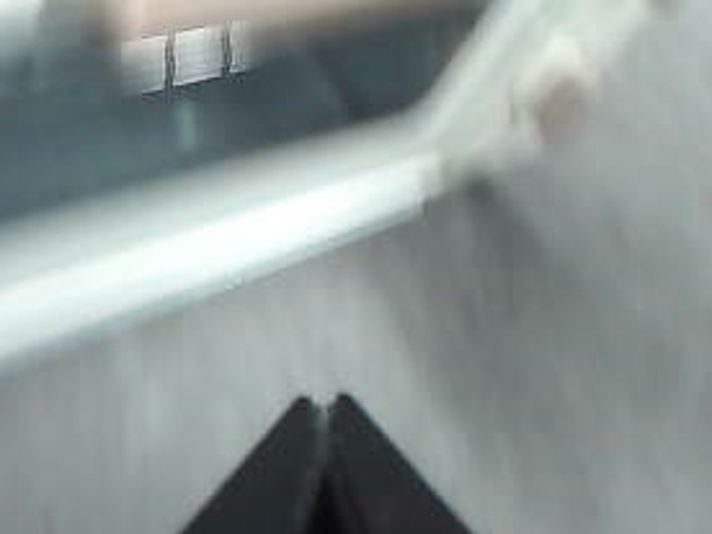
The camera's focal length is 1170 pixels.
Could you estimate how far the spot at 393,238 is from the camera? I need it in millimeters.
498
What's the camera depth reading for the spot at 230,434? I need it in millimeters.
410
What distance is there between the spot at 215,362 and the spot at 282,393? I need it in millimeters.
27
